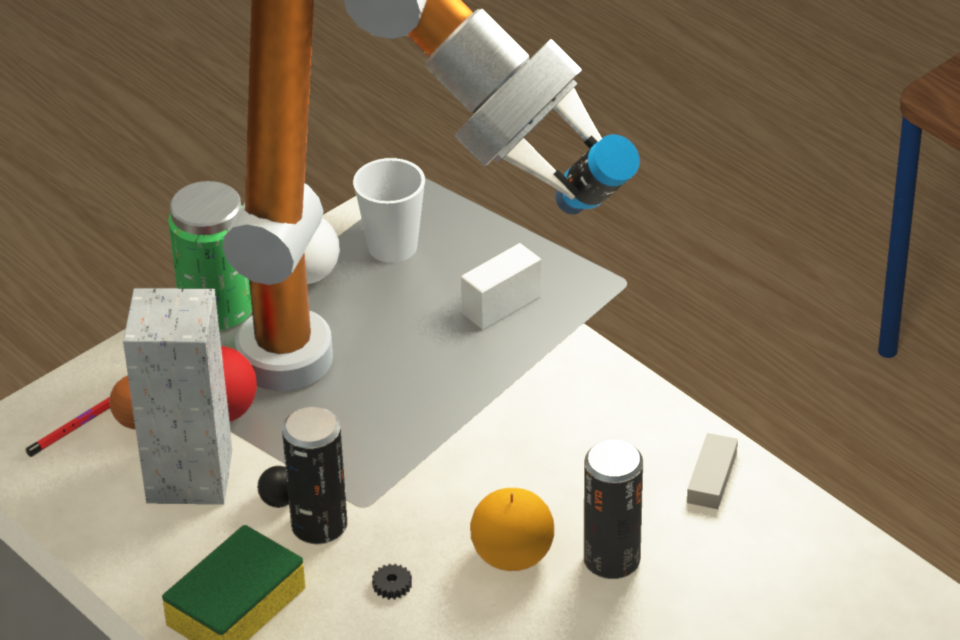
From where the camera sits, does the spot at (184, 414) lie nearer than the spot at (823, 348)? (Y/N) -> Y
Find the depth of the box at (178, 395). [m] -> 2.49 meters
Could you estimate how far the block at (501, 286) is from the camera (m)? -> 2.74 meters
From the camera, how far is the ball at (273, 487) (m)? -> 2.56 meters
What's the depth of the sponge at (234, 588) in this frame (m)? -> 2.45 meters
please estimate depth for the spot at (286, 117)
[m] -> 2.49 meters
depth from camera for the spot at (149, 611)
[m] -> 2.49 meters
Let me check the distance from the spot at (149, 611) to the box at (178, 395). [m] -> 0.20 meters
